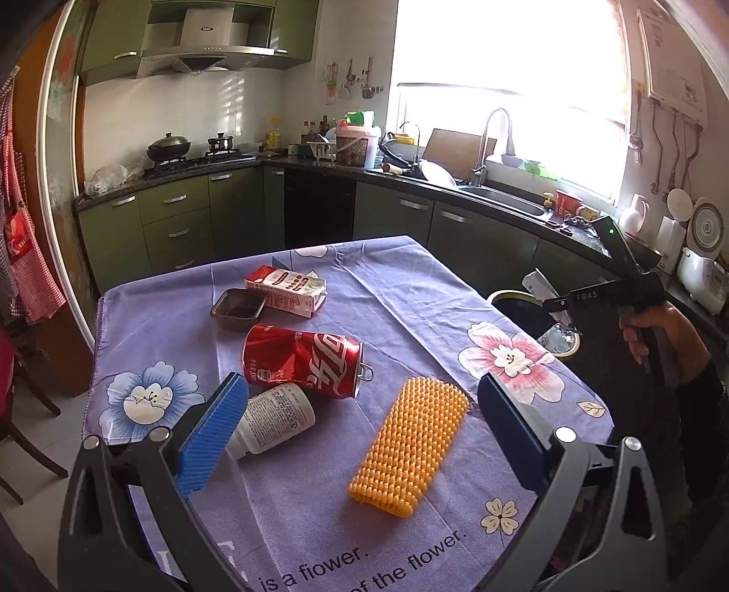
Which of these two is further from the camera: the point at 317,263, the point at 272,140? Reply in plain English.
In this photo, of the point at 317,263 and the point at 272,140, the more distant one is the point at 272,140.
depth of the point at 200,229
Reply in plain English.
The photo places the point at 200,229 at a depth of 60.2 in.
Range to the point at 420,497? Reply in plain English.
Looking through the camera, the point at 420,497 is about 6.7 in away.
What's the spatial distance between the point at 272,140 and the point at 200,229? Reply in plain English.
The real-world distance between the point at 272,140 and the point at 200,229 is approximately 39.3 in.
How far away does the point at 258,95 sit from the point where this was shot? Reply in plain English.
The point at 258,95 lies at roughly 69.4 in from the camera.
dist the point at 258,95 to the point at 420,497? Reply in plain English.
Straight-line distance, the point at 258,95 to the point at 420,497: 102.0 in.
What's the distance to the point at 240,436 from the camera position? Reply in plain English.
The point at 240,436 appears at a camera distance of 7.3 in.
